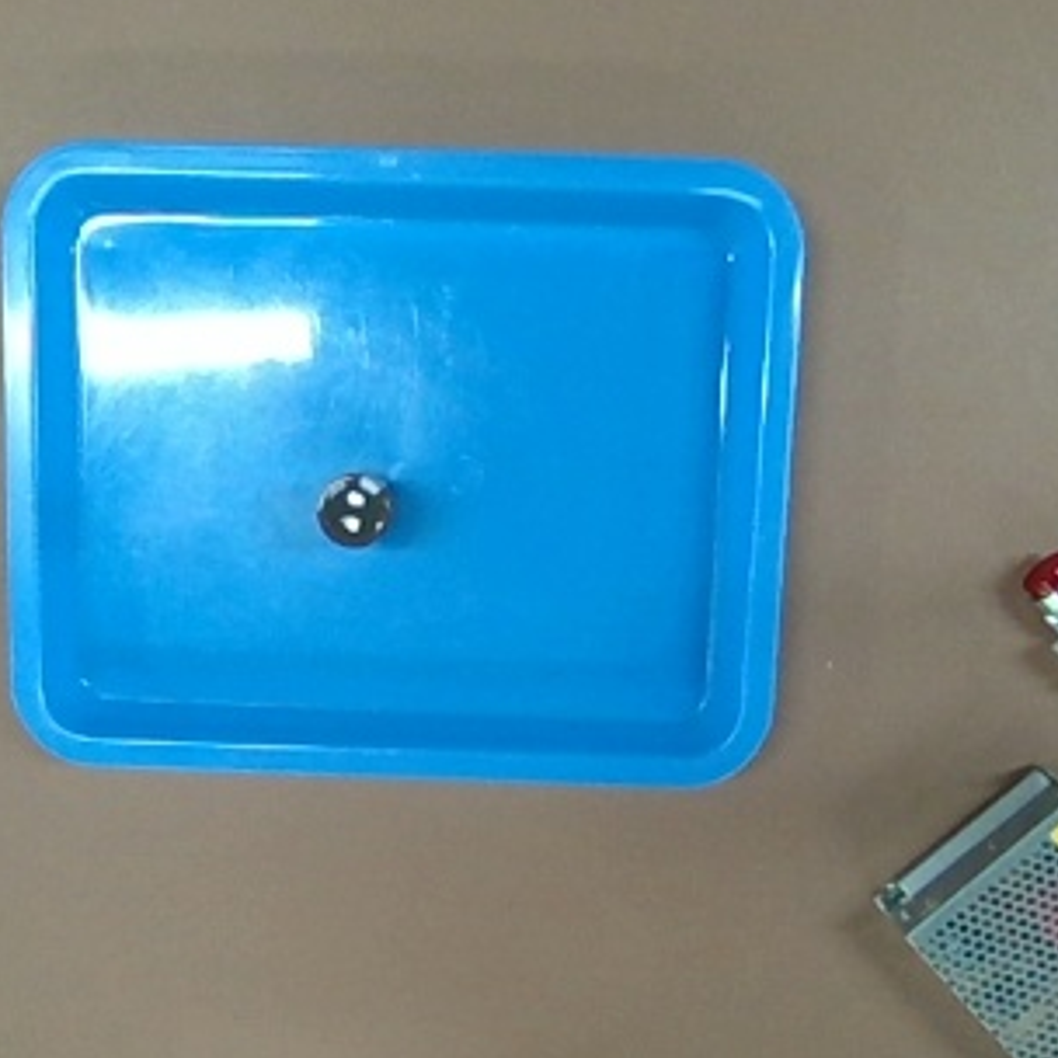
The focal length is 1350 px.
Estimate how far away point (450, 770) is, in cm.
59.6
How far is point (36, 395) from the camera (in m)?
0.575
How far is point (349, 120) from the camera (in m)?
0.578
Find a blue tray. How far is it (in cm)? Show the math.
Location: (398, 447)
Endpoints: (7, 448), (789, 476)
Span in pixels = sqrt((789 - 7)^2 + (476 - 448)^2) = 783 px
Actual span: about 33.5 cm
Distance from the camera = focal length * actual span / span in pixels = 1350 * 33.5 / 783 = 57.8 cm
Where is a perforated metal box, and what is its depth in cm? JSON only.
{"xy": [1031, 910], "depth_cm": 59.4}
